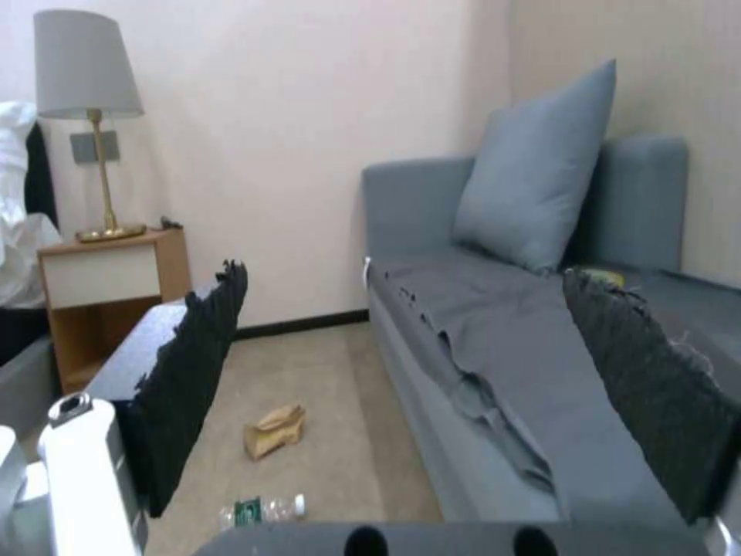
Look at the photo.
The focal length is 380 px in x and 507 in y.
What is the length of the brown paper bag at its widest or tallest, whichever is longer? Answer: 17.8 centimeters
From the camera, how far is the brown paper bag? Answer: 108.9 centimeters
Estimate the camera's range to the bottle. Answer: 80.1 centimeters
